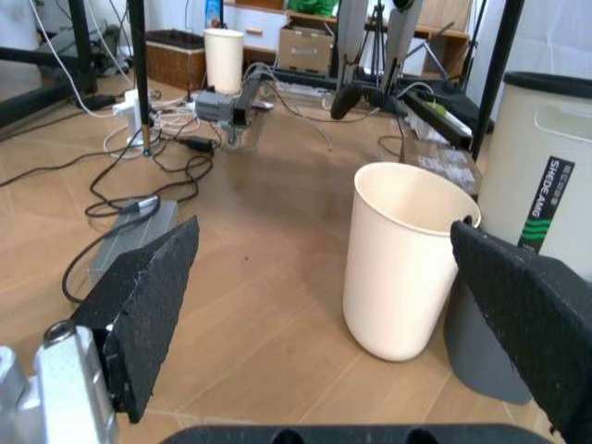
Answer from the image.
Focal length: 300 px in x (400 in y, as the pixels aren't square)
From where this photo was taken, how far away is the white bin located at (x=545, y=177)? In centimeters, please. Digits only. 41.8
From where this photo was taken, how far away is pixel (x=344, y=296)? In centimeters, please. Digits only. 63.7
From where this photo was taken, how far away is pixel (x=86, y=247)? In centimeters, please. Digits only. 69.7
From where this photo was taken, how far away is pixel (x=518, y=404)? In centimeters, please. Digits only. 56.5
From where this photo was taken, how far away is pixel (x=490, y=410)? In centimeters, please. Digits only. 55.4
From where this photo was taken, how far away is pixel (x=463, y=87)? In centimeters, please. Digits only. 225.6
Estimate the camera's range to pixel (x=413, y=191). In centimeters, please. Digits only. 64.6
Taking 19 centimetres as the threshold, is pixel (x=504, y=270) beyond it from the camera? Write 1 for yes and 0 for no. 0
